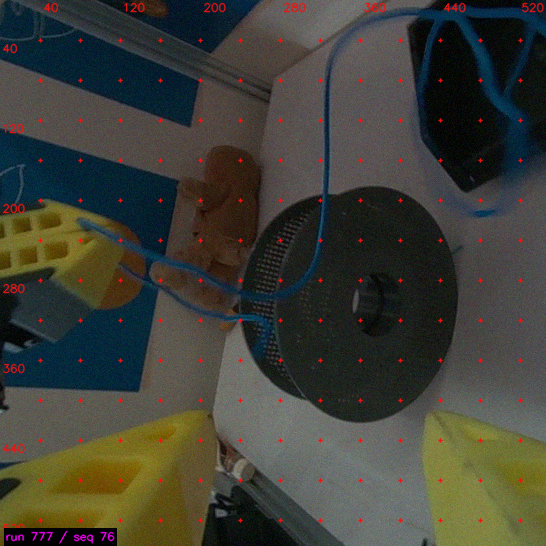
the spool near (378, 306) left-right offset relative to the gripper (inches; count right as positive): 2
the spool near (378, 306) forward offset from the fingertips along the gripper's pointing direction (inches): 12
